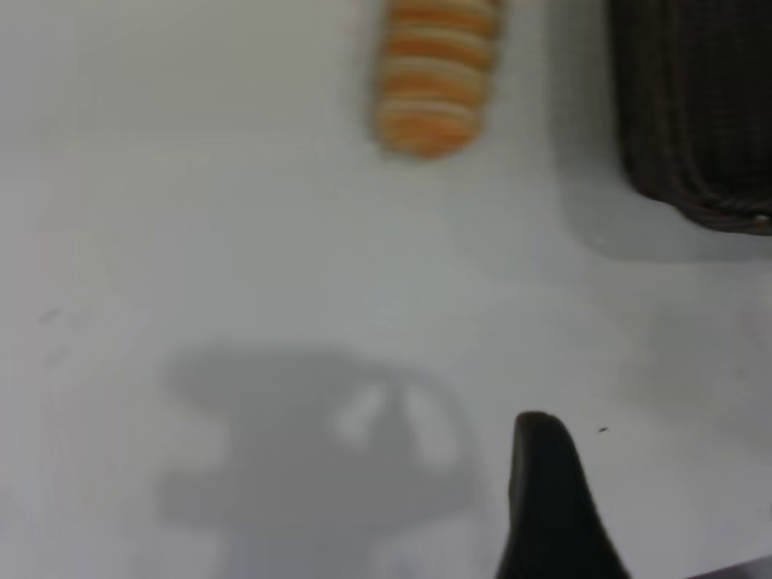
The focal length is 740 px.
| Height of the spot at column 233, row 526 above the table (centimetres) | 0.0 |
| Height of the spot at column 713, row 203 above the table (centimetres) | 9.7 |
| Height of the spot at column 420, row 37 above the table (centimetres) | 3.6 |
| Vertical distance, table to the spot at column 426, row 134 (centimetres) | 3.1 |
